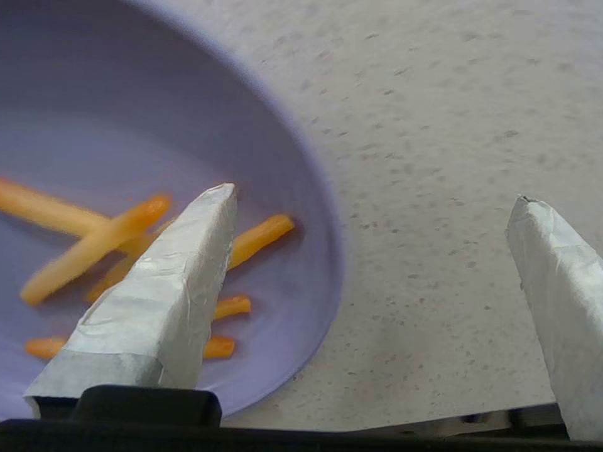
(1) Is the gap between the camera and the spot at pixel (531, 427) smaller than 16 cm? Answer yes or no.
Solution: no
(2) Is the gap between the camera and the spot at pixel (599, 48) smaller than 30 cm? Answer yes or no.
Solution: yes
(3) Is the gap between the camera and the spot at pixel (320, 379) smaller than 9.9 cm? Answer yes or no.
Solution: no
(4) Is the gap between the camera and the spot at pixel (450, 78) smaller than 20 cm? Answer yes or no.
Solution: yes
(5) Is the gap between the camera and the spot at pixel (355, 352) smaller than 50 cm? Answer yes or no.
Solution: yes
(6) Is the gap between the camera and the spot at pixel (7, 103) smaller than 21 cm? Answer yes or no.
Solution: yes
